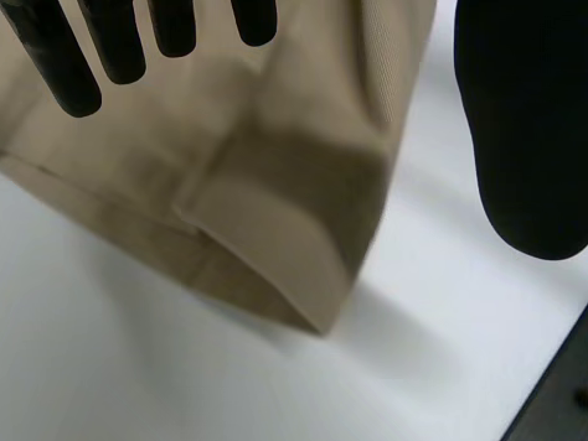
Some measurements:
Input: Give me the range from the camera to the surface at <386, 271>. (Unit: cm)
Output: The depth of the surface at <386, 271> is 27.0 cm.
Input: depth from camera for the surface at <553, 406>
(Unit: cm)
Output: From where the picture was taken, the surface at <553, 406> is about 23.4 cm away.
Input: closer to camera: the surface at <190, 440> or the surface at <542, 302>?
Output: Depth-wise, of the surface at <190, 440> and the surface at <542, 302>, the nearer is the surface at <190, 440>.
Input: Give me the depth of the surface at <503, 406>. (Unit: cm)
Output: Measured from the camera, the surface at <503, 406> is 24.9 cm away.
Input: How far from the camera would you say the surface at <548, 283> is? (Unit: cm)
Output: The scene depth at the surface at <548, 283> is 27.6 cm.
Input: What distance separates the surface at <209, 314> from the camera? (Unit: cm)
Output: The scene depth at the surface at <209, 314> is 25.9 cm.
